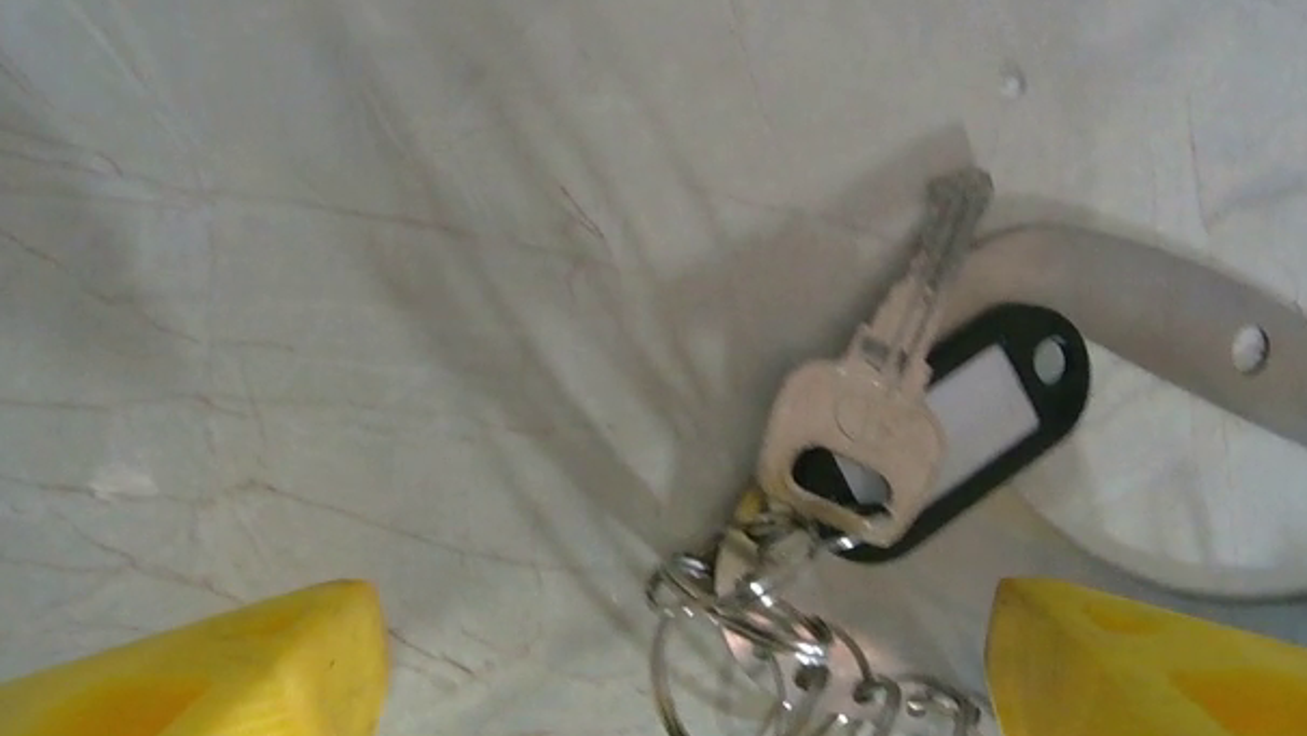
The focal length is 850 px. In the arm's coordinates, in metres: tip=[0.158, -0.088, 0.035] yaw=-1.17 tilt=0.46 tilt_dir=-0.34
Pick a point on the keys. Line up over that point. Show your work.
Keys: at (874, 400)
Where the gripper would land: (634, 553)
Offset right in the image ~ 0.034 m
Offset up in the image ~ 0.018 m
Image right, in the arm's axes = (cos(yaw), sin(yaw)) = (cos(-1.17), sin(-1.17)) = (0.390, -0.921)
Image up, in the arm's axes = (-sin(yaw), cos(yaw)) = (0.921, 0.390)
Move = offset right * image right + offset up * image up = 0.034 * (0.390, -0.921) + 0.018 * (0.921, 0.390) = (0.030, -0.024) m
Target = tip + move = (0.158, -0.088) + (0.030, -0.024) = (0.188, -0.112) m
Length of the move = sqrt(0.030**2 + (-0.024)**2) = 0.038 m
Lined up before moving (within 0.02 m)? 0.038 >= 0.02, so no
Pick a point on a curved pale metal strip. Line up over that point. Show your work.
Curved pale metal strip: at (1208, 335)
Where the gripper would land: (634, 553)
Offset right in the image ~ 0.095 m
Offset up in the image ~ 0.024 m
Image right, in the arm's axes = (cos(yaw), sin(yaw)) = (cos(-1.17), sin(-1.17)) = (0.390, -0.921)
Image up, in the arm's axes = (-sin(yaw), cos(yaw)) = (0.921, 0.390)
Move = offset right * image right + offset up * image up = 0.095 * (0.390, -0.921) + 0.024 * (0.921, 0.390) = (0.059, -0.078) m
Target = tip + move = (0.158, -0.088) + (0.059, -0.078) = (0.217, -0.166) m
Length of the move = sqrt(0.059**2 + (-0.078)**2) = 0.098 m
Lined up before moving (within 0.02 m)? 0.098 >= 0.02, so no
